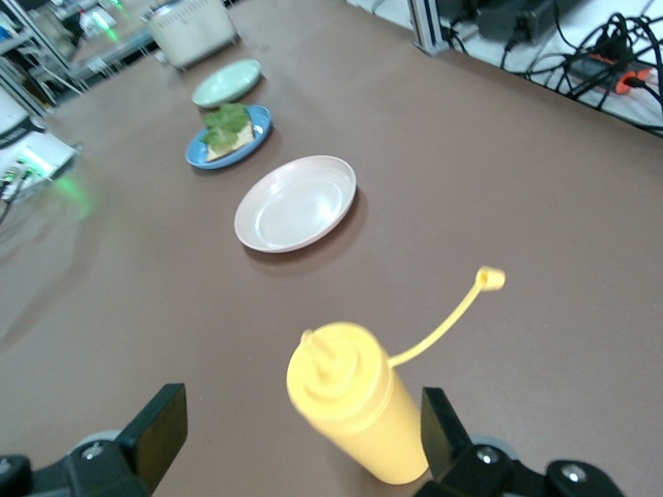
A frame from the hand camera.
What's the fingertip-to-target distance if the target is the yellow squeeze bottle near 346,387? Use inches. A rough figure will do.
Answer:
Approximately 2 inches.
